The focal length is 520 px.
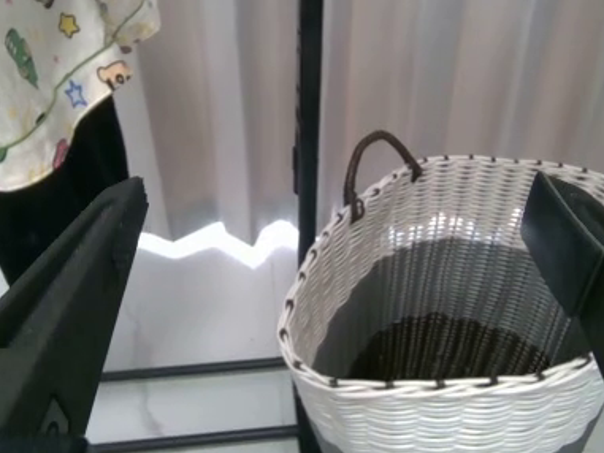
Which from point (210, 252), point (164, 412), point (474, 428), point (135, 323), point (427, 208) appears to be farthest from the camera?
point (210, 252)

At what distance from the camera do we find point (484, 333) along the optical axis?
0.85 metres

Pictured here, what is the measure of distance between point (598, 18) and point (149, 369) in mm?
1191

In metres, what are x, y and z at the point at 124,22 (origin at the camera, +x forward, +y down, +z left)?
(0.545, -0.223, 0.194)

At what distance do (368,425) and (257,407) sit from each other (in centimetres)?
48.8

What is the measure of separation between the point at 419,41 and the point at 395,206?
54.3cm

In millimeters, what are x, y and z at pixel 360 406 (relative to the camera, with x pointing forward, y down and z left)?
(429, 149, -49)

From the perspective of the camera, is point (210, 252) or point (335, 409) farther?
point (210, 252)

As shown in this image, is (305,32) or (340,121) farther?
(340,121)

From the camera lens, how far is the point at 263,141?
1146 millimetres

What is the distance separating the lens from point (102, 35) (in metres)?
0.51

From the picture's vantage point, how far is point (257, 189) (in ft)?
4.03

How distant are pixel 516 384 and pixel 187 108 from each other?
2.884ft

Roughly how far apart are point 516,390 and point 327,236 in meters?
0.25

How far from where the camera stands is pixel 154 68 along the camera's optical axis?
101.2cm

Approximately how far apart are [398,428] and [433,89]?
88.8 cm

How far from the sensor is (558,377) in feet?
1.31

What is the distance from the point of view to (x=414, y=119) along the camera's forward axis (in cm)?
119.1

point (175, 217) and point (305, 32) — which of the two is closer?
point (305, 32)

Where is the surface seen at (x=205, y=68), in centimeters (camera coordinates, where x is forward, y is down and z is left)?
(103.0, -32.4, 19.7)

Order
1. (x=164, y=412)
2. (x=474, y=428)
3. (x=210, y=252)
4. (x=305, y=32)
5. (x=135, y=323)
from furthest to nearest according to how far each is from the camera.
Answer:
(x=210, y=252), (x=135, y=323), (x=164, y=412), (x=305, y=32), (x=474, y=428)

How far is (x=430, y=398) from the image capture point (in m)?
0.41

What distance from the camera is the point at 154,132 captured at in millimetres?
1107
